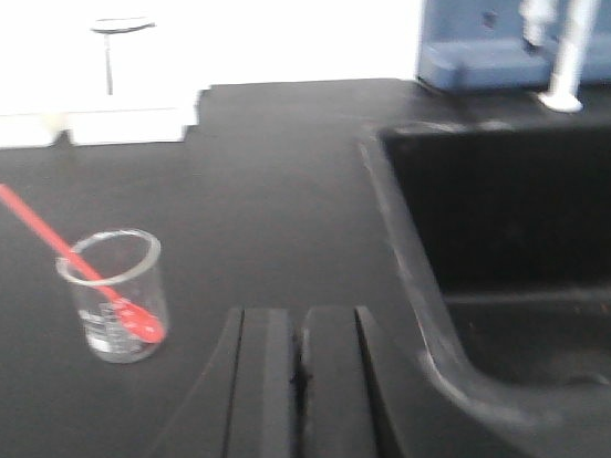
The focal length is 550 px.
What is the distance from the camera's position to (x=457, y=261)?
747 millimetres

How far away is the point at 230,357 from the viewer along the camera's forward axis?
102 mm

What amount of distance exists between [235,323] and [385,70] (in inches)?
30.72

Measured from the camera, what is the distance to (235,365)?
100 mm

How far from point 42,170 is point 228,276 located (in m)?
0.291

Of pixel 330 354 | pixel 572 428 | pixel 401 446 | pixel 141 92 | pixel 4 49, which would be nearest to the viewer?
pixel 401 446

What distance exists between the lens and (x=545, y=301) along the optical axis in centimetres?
75.5

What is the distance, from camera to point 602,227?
0.728 m

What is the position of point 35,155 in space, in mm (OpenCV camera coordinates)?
(-308, -84, 623)

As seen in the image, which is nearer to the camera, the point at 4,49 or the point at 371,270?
the point at 371,270

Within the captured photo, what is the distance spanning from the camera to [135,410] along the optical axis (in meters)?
0.324

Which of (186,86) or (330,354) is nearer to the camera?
(330,354)

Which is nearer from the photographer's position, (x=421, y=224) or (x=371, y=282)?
(x=371, y=282)

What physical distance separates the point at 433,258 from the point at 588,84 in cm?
31.7

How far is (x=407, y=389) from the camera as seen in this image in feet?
0.296

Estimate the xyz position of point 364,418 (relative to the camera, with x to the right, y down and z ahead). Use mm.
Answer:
(9, 30, 88)

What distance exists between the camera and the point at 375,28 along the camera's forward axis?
2.624 ft

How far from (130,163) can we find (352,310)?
0.532 meters

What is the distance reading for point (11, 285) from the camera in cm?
42.7

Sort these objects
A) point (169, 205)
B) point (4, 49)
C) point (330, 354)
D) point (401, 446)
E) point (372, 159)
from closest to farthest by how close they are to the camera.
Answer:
1. point (401, 446)
2. point (330, 354)
3. point (169, 205)
4. point (372, 159)
5. point (4, 49)

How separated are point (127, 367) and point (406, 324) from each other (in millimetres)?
185

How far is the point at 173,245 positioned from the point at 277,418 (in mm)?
396

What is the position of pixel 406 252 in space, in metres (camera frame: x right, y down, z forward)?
(0.083, 0.019, 0.451)
